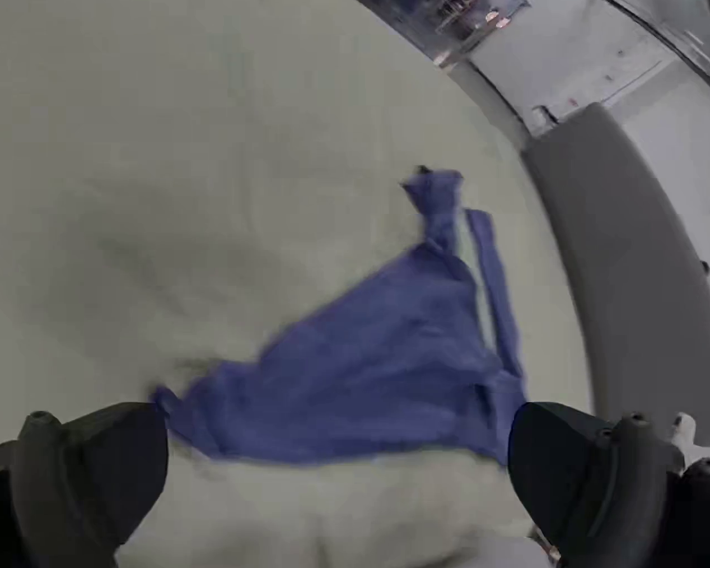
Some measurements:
How far away does the point at (296, 84) sit from the point where this was shot? Tell me briefly. -> Its depth is about 42.4 cm.
Range to the point at (517, 117)? Tell me briefly. -> It's about 686.5 cm away.
I want to know how far the point at (565, 84) is from the camera. Tell me briefly. -> That's 576.4 cm.
Could you work out the distance between the point at (517, 117) and the point at (565, 84)? Tell me briefly. -> Looks like 161.9 cm.
Pick the nearer of the point at (82, 275) and the point at (412, 262). Tell me briefly. -> The point at (82, 275) is in front.
